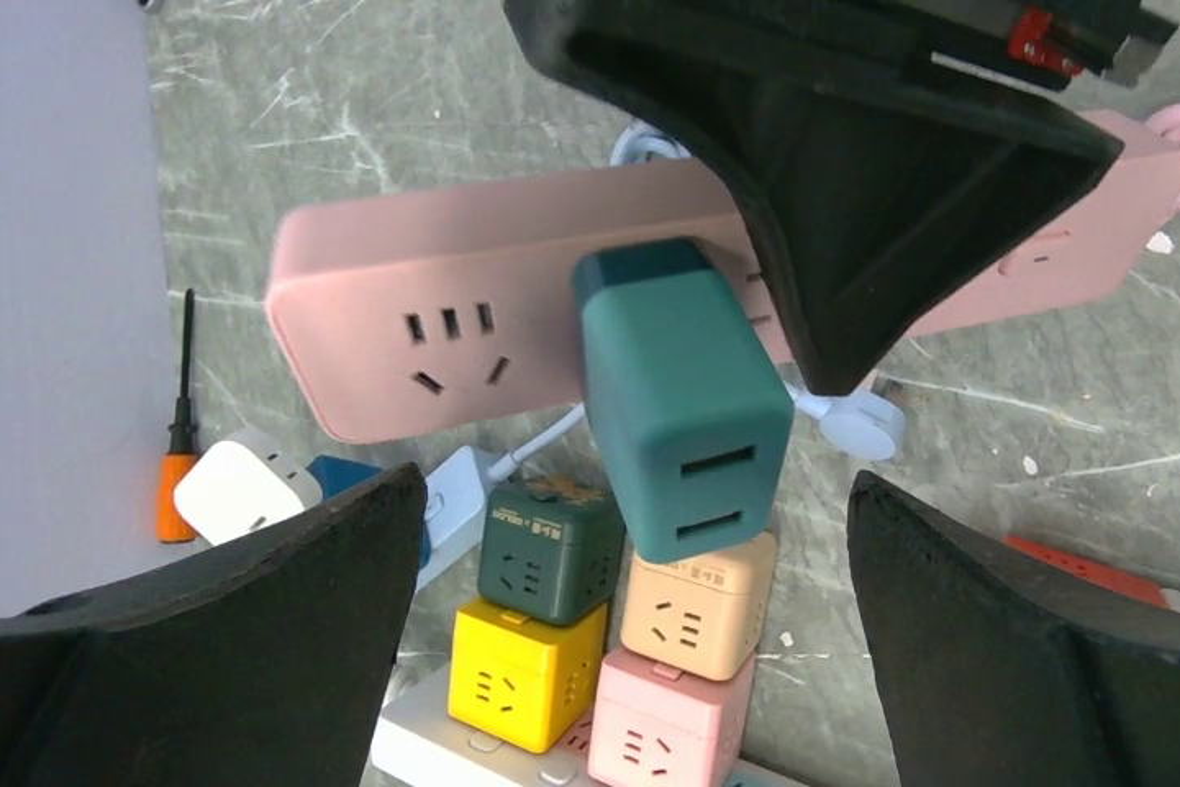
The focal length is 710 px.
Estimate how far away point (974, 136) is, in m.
0.113
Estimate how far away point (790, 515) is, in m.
0.355
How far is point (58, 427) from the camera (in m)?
0.462
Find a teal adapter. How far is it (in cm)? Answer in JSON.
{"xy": [689, 402], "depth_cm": 10.3}
